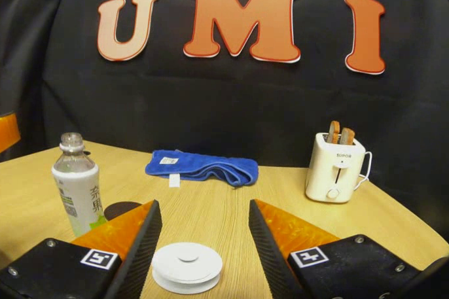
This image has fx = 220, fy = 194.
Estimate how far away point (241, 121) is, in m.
0.690
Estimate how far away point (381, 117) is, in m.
0.536
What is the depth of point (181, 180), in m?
0.633
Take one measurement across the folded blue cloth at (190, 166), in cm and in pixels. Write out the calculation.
Actual size ≈ 36.8 cm
Edge pixels: (148, 162), (258, 175)
Size in pixels = √((258 - 148)² + (175 - 162)²) = 111 px
